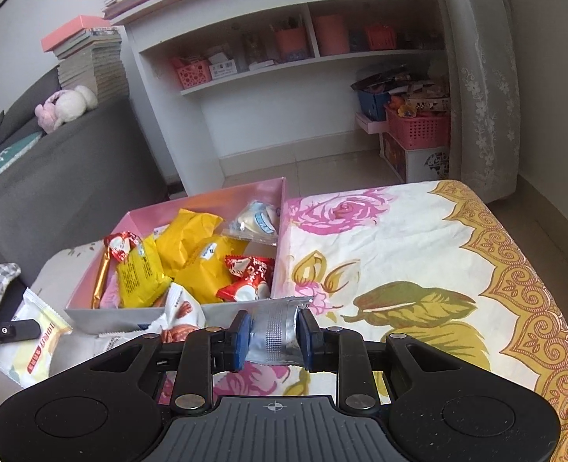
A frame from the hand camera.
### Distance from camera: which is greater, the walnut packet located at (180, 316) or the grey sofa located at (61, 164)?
The grey sofa.

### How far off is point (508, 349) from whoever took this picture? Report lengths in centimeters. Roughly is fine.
17 cm.

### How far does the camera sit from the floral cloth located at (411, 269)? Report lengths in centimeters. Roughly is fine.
26 cm.

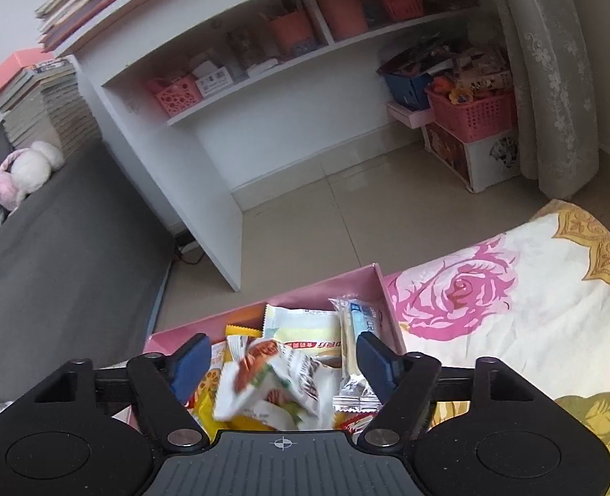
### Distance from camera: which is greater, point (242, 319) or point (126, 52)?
Point (126, 52).

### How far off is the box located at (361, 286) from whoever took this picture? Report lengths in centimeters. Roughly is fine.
30 cm.

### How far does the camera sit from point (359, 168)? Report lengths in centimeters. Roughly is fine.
115 cm.

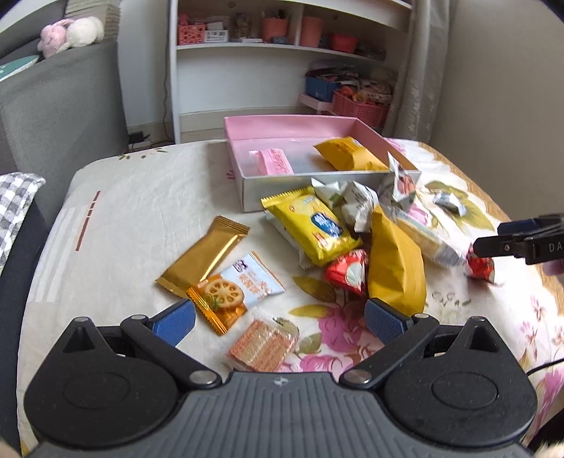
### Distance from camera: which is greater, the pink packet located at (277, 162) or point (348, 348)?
The pink packet located at (277, 162).

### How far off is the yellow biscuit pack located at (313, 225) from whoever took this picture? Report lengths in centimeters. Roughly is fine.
24 cm.

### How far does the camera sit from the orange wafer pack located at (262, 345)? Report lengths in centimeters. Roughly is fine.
18 cm.

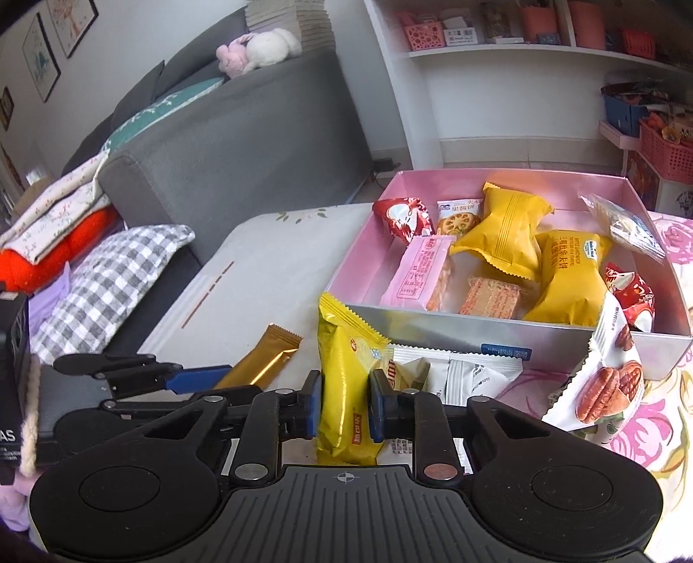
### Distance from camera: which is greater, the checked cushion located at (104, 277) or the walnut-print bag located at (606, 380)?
The checked cushion.

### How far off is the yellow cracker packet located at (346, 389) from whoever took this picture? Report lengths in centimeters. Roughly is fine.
12 cm.

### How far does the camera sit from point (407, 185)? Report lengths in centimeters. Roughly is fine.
34 cm.

